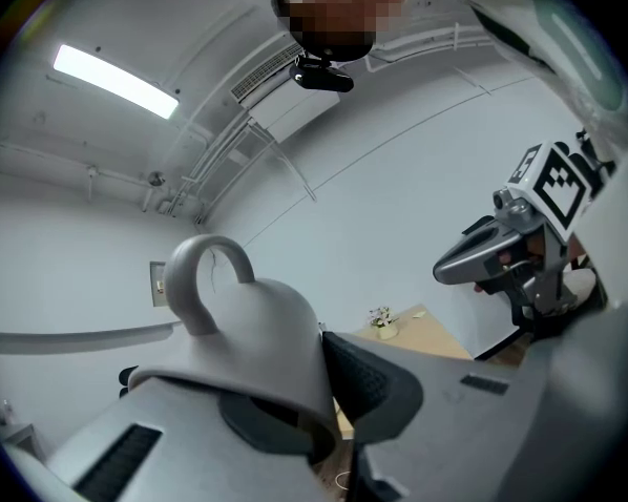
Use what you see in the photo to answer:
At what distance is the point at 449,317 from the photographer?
0.959m

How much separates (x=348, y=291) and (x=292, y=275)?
0.573 meters

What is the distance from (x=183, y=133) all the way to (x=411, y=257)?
2.641 meters

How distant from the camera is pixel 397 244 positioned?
1.192 meters

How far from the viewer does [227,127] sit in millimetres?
1356

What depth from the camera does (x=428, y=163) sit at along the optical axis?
3.625 ft

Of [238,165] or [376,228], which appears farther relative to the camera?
[238,165]

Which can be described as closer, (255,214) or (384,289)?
(384,289)

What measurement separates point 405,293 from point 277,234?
1.344 metres

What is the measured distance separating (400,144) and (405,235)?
861mm

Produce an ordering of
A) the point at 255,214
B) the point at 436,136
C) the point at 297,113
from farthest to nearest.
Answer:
the point at 255,214
the point at 297,113
the point at 436,136

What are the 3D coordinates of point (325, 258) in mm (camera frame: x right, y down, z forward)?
(101, 72, 1440)

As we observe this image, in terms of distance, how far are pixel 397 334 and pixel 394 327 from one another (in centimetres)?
4.8

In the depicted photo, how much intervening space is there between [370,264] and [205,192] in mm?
2345

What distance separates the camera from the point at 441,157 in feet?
3.457

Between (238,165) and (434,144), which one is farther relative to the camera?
(238,165)

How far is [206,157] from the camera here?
1512mm

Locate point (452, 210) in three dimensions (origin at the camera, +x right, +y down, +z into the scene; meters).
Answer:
(1.090, -0.330, 1.016)

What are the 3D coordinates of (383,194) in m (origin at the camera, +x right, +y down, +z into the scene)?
(0.594, -0.483, 1.262)

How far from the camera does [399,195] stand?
120.7 centimetres

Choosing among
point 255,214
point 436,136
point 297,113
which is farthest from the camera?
point 255,214

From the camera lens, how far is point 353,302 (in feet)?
4.261

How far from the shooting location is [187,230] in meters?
1.980
